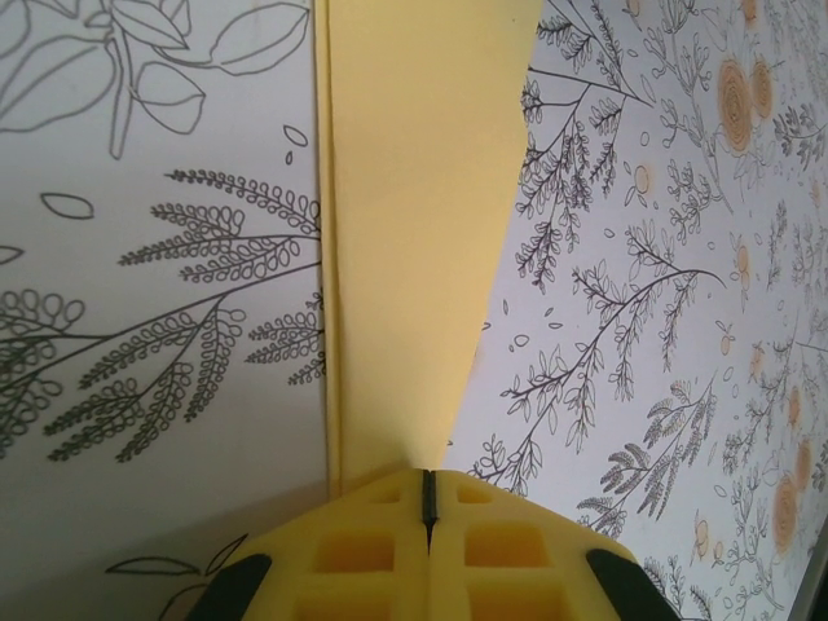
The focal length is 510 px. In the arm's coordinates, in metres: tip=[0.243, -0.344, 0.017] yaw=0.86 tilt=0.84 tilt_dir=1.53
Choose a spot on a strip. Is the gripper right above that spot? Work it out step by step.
Strip: at (414, 221)
Going straight down, the gripper lands at: (411, 489)
Offset right in the picture ≈ 0.000 m
Offset up in the picture ≈ 0.052 m
Picture right, in the arm's axes = (cos(yaw), sin(yaw)) = (cos(0.86), sin(0.86)) = (0.652, 0.758)
Picture up, in the arm's axes = (-sin(yaw), cos(yaw)) = (-0.758, 0.652)
Move = offset right × picture right + offset up × picture up = 0.000 × (0.652, 0.758) + 0.052 × (-0.758, 0.652) = (-0.039, 0.034) m
Target = tip + move = (0.243, -0.344) + (-0.039, 0.034) = (0.204, -0.310) m
Length of the move = √((-0.039)² + 0.034²) = 0.052 m
Lined up (within 0.02 m)? 0.052 ≥ 0.02, so no
